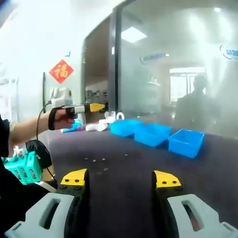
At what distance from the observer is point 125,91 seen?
38.68 inches

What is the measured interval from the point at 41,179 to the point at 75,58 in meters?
1.965

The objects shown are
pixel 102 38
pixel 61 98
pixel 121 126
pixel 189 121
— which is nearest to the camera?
pixel 61 98

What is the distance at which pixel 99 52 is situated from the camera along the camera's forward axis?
130.7 centimetres

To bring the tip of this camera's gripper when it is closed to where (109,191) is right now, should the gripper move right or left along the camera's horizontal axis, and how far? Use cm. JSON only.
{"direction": "left", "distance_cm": 3.6}

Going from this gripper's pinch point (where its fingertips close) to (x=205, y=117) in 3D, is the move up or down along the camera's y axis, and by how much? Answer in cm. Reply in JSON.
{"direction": "up", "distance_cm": 7.5}

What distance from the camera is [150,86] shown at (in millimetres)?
757

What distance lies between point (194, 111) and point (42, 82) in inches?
78.95

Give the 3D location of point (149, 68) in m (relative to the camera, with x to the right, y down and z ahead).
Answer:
(0.229, -0.393, 0.726)

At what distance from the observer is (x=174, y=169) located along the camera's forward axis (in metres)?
0.231

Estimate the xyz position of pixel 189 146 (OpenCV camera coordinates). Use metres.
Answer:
(0.225, 0.088, 0.272)

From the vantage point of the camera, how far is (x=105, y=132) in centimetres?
58.3

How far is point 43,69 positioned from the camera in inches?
50.61

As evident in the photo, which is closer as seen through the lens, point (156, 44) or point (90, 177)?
point (90, 177)

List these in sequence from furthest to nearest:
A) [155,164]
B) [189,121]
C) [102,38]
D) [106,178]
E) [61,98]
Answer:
[102,38]
[189,121]
[61,98]
[155,164]
[106,178]

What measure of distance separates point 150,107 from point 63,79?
1529 millimetres

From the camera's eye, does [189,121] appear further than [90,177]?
Yes

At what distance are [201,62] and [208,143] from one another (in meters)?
0.461

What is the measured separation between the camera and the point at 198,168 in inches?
8.12

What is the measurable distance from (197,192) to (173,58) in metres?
0.729

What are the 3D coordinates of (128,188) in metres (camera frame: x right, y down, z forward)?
(0.020, 0.149, 0.191)

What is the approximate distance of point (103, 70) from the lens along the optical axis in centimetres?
132.0

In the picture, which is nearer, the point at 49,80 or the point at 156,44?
the point at 156,44

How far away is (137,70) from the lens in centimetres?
82.3

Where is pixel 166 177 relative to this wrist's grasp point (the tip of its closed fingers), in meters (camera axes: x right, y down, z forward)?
(0.029, -0.004, -0.044)

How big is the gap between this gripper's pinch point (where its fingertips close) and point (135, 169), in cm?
15.3

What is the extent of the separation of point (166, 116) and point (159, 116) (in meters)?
0.059
